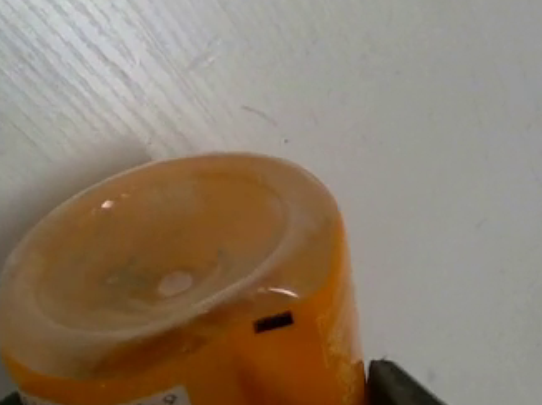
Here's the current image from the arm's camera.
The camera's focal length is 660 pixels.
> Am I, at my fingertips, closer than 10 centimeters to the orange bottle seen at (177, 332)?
Yes
